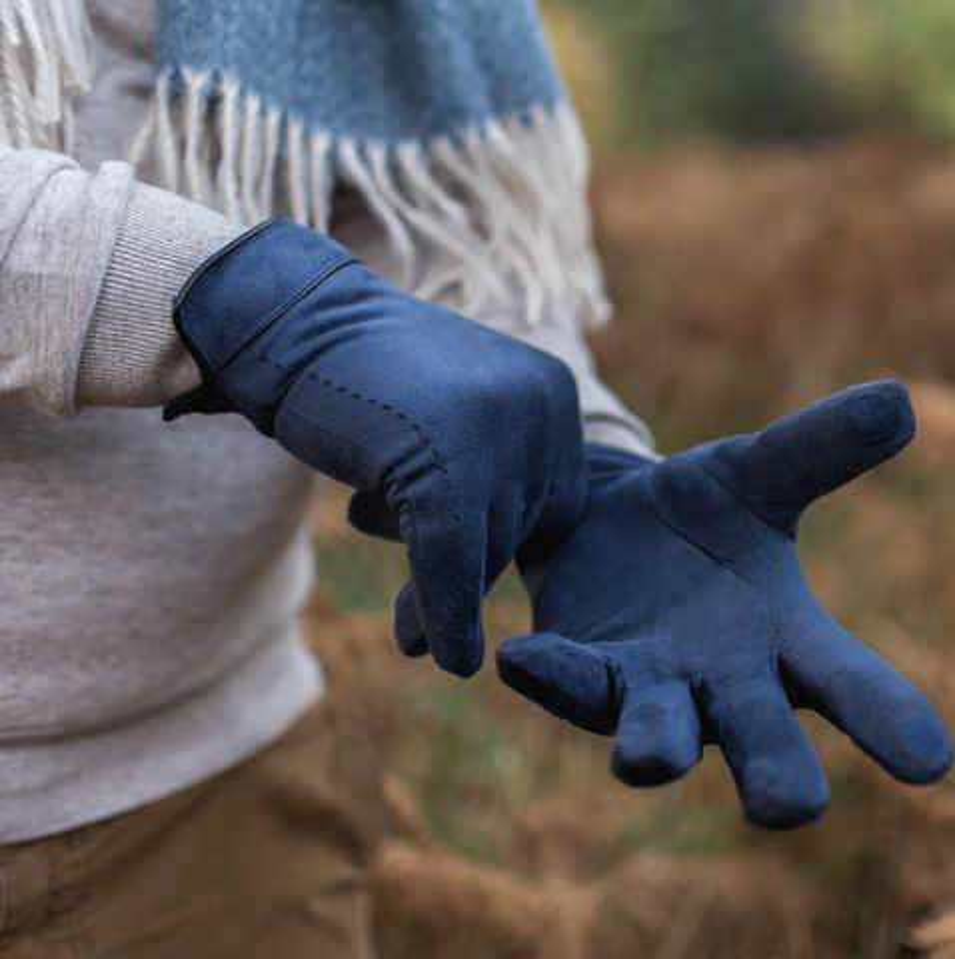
<question>What's the grasp width for the navy glove at column 392, row 412? Round it. Tell me briefly.</question>
<answer>Around 9 cm, I'd say.</answer>
<question>Tell me how far it is between the navy glove at column 392, row 412 and the ribbed cuff of sweater at column 146, row 302. Round it. Tell me briefly.</question>
<answer>Approximately 12 cm.</answer>
<question>Figure out the length of the ribbed cuff of sweater at column 146, row 302. Round it. Tell me briefly.</question>
<answer>Around 10 cm, longest side.</answer>
